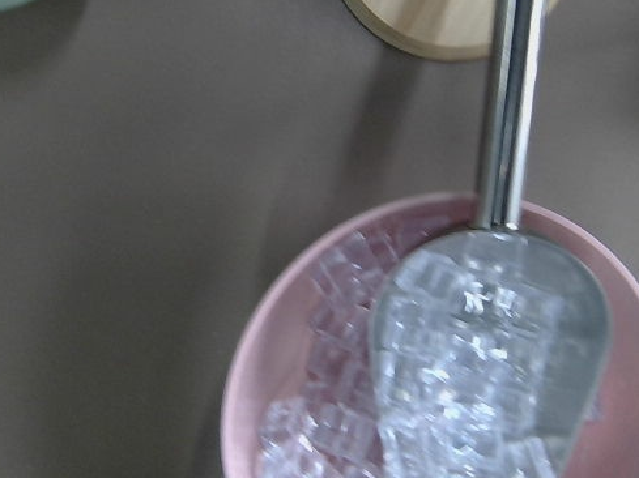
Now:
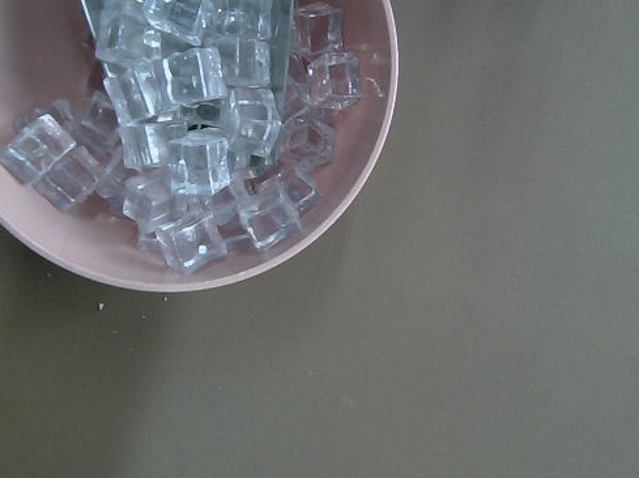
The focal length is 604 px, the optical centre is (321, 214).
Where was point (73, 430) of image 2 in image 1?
out of view
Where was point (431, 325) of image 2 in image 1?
out of view
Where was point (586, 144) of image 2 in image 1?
out of view
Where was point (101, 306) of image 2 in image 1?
out of view
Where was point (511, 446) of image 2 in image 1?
out of view
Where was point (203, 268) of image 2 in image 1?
out of view
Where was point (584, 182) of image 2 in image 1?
out of view
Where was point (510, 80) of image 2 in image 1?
out of view
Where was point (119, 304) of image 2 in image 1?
out of view
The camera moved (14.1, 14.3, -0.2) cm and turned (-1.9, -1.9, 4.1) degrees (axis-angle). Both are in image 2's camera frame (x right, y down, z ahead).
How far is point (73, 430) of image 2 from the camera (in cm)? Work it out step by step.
Same point in image 1: out of view, so can't triangulate
Estimated depth: about 35.3 cm
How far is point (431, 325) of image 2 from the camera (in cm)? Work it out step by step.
Same point in image 1: out of view, so can't triangulate
Estimated depth: about 36.8 cm
